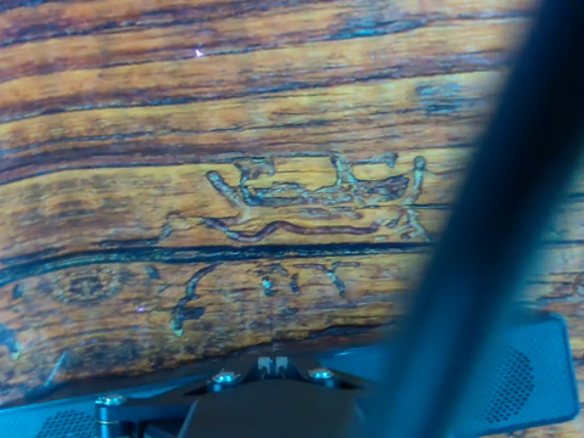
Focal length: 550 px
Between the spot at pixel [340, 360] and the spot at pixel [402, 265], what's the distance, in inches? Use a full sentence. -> The spot at pixel [340, 360] and the spot at pixel [402, 265] are 3.2 in apart.
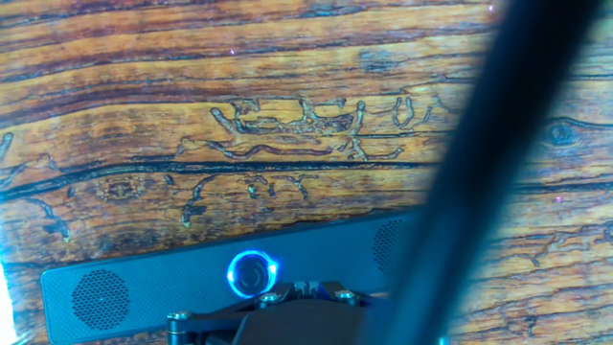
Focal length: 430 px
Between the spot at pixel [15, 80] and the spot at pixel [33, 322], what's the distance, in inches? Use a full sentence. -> The spot at pixel [15, 80] and the spot at pixel [33, 322] are 8.5 in apart.
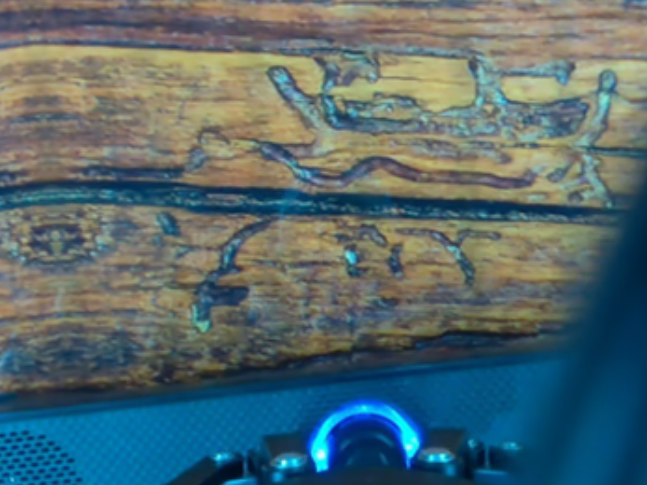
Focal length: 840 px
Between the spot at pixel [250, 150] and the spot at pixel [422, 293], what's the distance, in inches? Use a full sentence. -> The spot at pixel [250, 150] and the spot at pixel [422, 293] are 3.5 in apart.
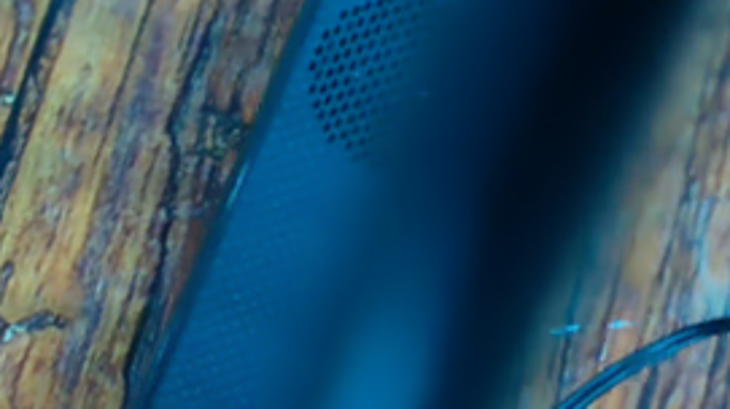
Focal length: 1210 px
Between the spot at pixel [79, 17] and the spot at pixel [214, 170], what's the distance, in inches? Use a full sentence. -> The spot at pixel [79, 17] and the spot at pixel [214, 170] are 2.2 in apart.
